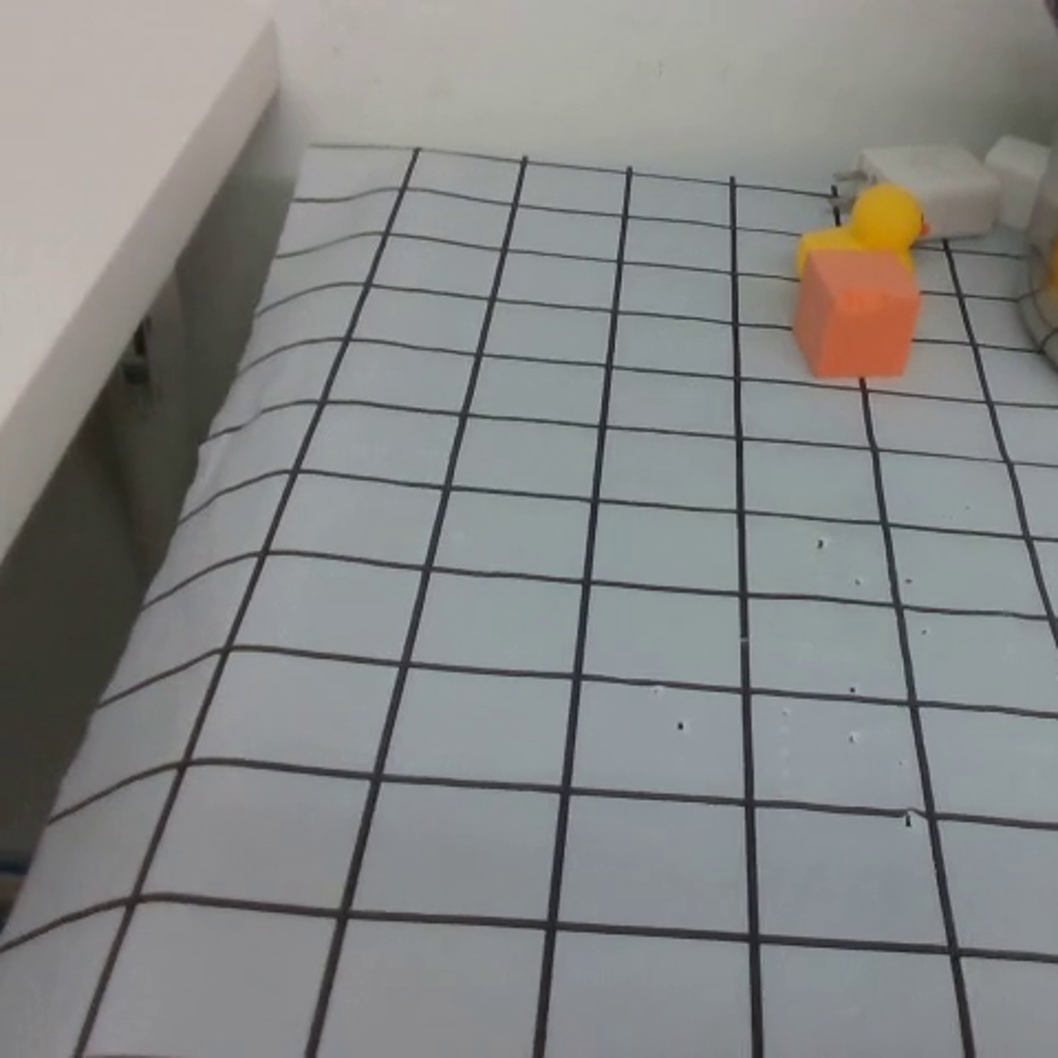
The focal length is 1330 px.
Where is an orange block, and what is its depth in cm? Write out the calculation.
Pixel: (858, 307)
Opposite edges: (857, 252), (857, 375)
Apparent size = 375 - 252 = 123 px
Actual size ≈ 4.7 cm
Distance from the camera = focal length * actual size / apparent size = 1330 * 4.7 / 123 = 50.8 cm
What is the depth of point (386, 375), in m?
0.475
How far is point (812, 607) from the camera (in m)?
0.403
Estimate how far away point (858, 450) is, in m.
0.470
